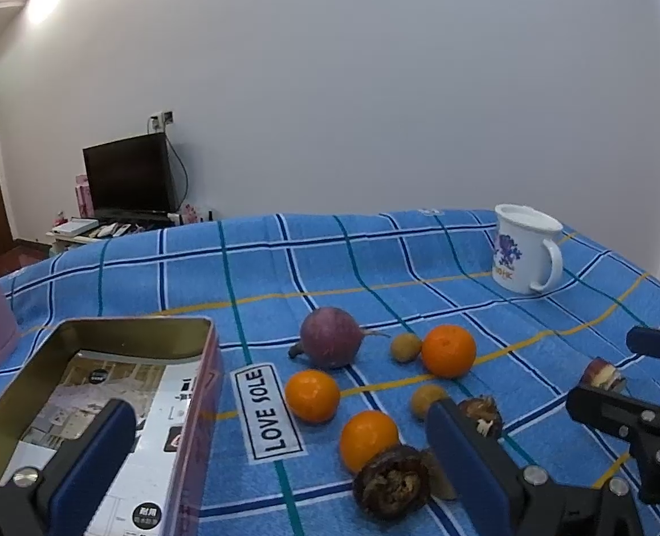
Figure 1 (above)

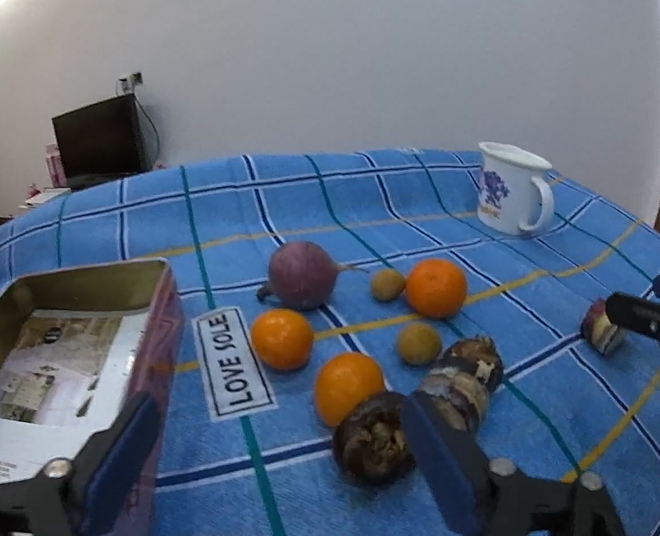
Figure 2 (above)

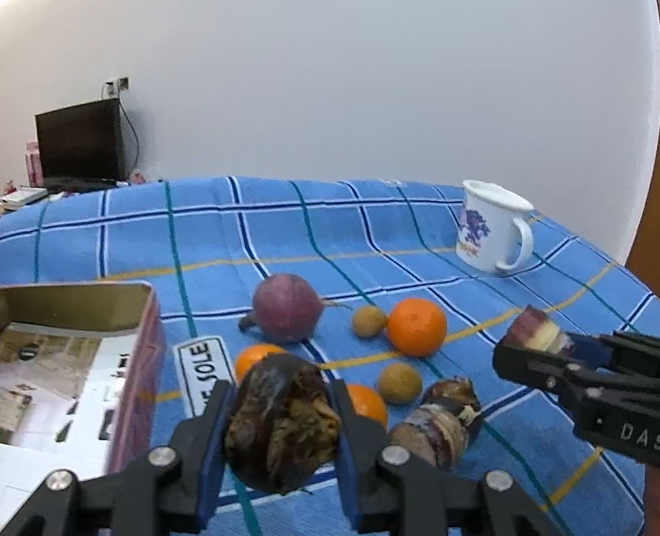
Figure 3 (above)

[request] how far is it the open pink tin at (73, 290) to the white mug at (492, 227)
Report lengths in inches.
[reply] 17.0 inches
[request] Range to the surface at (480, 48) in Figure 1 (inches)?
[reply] 41.1 inches
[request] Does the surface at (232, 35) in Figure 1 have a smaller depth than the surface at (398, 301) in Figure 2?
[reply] no
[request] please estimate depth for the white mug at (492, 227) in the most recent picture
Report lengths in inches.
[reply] 15.4 inches
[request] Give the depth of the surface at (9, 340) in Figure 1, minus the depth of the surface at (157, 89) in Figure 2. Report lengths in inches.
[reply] -46.6 inches
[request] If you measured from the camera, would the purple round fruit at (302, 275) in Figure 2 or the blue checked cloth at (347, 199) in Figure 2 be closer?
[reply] the purple round fruit
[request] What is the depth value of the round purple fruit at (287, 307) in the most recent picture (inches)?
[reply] 8.9 inches
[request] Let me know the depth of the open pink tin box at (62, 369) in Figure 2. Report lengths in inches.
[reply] 7.1 inches
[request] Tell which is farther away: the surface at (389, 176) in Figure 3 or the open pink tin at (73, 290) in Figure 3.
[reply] the surface at (389, 176) in Figure 3
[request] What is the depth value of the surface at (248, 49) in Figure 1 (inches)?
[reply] 53.2 inches
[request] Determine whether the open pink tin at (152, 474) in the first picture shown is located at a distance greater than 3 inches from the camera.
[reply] yes
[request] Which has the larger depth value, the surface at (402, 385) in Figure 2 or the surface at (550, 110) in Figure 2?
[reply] the surface at (550, 110) in Figure 2
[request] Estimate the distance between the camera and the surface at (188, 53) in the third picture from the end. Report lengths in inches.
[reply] 56.8 inches
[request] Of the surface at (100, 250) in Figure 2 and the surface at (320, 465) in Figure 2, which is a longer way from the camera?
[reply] the surface at (100, 250) in Figure 2
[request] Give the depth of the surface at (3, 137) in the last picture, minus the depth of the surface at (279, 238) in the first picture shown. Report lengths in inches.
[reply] 50.6 inches
